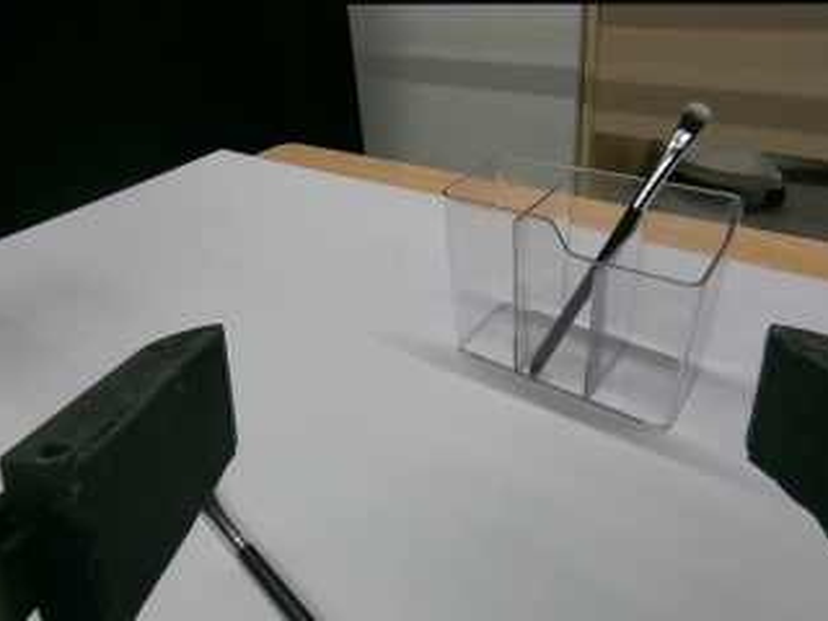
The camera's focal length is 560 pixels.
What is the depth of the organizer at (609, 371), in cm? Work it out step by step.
Real span ≈ 11.2 cm
Opposite edges: (545, 382), (600, 172)
Span in pixels = sqrt((600 - 545)^2 + (382 - 172)^2) = 217 px
Depth = focal length * real span / span in pixels = 560 * 11.2 / 217 = 28.9 cm
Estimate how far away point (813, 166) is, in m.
1.855
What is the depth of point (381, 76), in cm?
174.6
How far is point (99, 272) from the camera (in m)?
0.449
